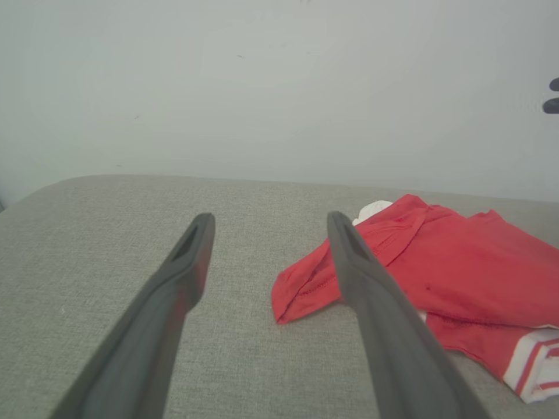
In this picture, how far from the camera is the spot at pixel <143, 101>?
Answer: Around 21.4 inches.
What's the depth to the spot at pixel <13, 388>?
Answer: It's 6.9 inches away.
farther from camera: the spot at pixel <432, 121> than the spot at pixel <227, 197>?
Answer: yes
From the viewpoint of this shot, is the spot at pixel <320, 103> under 8.8 inches away?
Answer: no
Quick one: depth of the spot at pixel <128, 73>?
Answer: Approximately 20.3 inches.
Find the depth of the spot at pixel <261, 235>.
Answer: Roughly 12.2 inches from the viewpoint.
